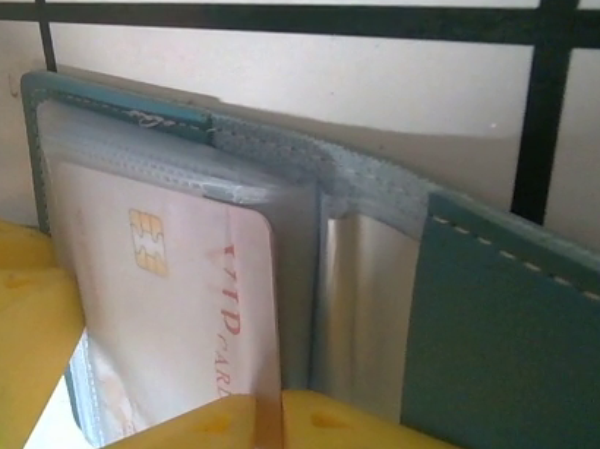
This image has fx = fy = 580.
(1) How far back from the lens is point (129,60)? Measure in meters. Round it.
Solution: The camera sees point (129,60) at a depth of 0.10 meters.
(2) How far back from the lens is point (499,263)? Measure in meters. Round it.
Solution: The camera sees point (499,263) at a depth of 0.07 meters.
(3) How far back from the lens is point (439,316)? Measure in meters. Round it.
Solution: The camera sees point (439,316) at a depth of 0.08 meters.
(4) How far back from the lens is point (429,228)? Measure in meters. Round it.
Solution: The camera sees point (429,228) at a depth of 0.07 meters.
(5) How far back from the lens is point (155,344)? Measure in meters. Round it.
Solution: The camera sees point (155,344) at a depth of 0.11 meters.
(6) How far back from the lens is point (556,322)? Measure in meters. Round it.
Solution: The camera sees point (556,322) at a depth of 0.07 meters.
